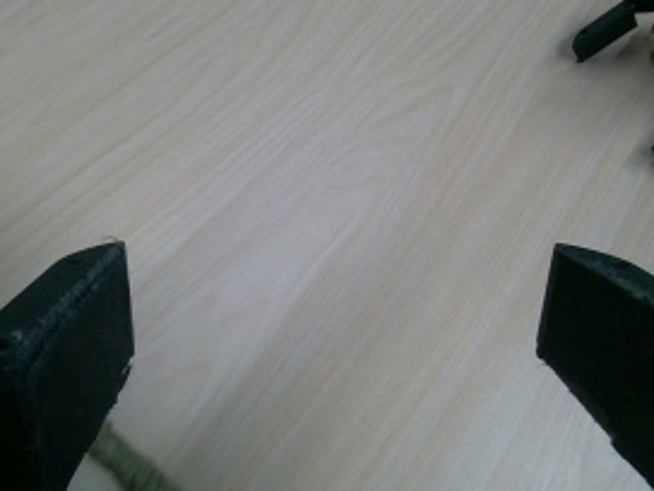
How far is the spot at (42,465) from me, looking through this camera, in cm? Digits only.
6.4
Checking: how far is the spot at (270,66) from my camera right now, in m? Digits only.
0.348
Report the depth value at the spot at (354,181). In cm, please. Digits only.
30.7
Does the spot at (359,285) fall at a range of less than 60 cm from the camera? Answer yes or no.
yes
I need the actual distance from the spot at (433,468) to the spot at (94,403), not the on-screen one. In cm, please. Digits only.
19.1
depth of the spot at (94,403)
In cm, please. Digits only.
7.8
